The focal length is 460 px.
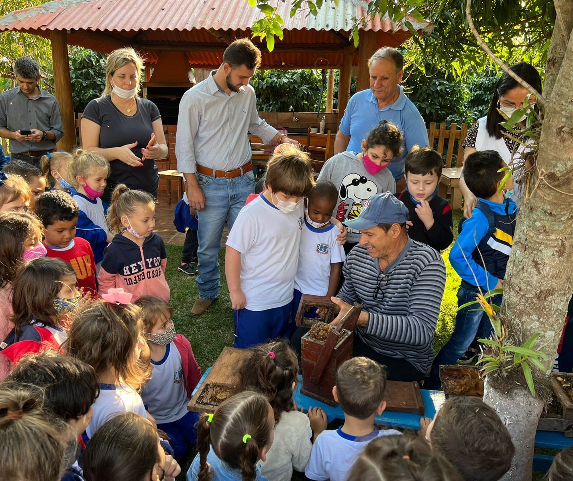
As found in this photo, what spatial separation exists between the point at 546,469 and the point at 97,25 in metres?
7.44

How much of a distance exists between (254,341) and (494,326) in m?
1.81

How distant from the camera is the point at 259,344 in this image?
274cm

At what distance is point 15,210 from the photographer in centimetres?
320

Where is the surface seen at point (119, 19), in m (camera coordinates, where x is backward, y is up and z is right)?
(-7.03, 3.38, -2.55)

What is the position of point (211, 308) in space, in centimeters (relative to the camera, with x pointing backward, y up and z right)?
(-450, -66, -73)

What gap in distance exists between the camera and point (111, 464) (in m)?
1.58

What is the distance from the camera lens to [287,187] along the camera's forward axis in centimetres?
294

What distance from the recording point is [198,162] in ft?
13.6

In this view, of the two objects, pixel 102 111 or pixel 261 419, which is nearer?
pixel 261 419

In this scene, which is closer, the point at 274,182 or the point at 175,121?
the point at 274,182

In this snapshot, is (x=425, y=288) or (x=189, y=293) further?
(x=189, y=293)

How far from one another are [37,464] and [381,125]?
2.95 meters

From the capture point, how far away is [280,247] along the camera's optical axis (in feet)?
10.3

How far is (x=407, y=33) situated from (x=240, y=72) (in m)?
3.46

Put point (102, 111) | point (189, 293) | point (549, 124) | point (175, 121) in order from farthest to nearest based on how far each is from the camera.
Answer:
point (175, 121) > point (189, 293) > point (102, 111) > point (549, 124)

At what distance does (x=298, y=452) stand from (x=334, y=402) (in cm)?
35

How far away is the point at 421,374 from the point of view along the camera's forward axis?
2756mm

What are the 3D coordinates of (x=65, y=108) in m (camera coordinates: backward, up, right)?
(-6.82, 1.95, -3.28)

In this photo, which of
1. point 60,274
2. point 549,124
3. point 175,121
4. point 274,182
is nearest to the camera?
point 549,124

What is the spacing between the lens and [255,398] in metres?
1.83

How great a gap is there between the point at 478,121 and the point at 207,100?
2326 mm

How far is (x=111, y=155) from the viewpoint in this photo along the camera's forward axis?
401cm
